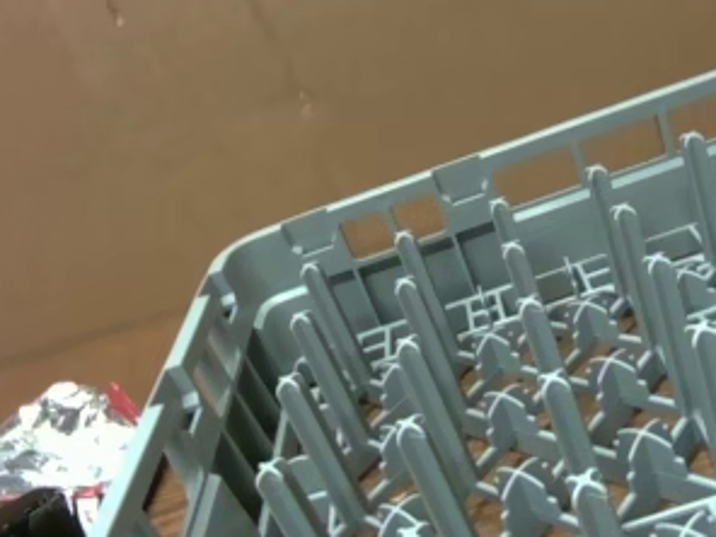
<question>So how far away from us is point [206, 501] in this picture?
[A] 1914 mm [B] 1076 mm [C] 340 mm [D] 604 mm</question>
<answer>[C]</answer>
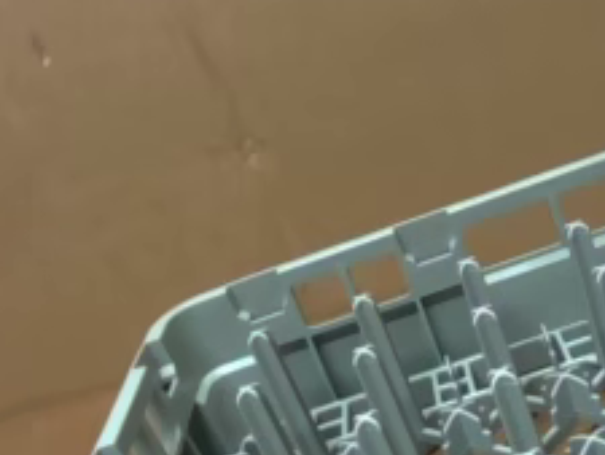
<question>So how far away from us is point [418, 230] in this picture?
[A] 318 mm [B] 448 mm</question>
<answer>[B]</answer>
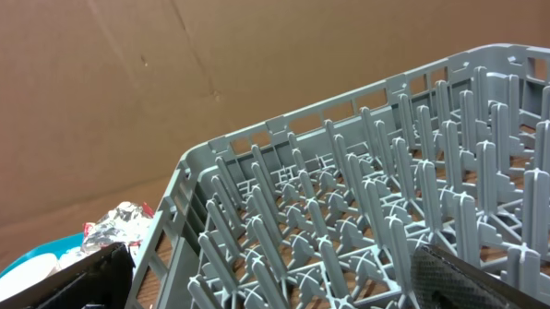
<question>So how far away from us is point [294, 268] in this picture?
[A] 183 mm [B] 307 mm</question>
<answer>[B]</answer>
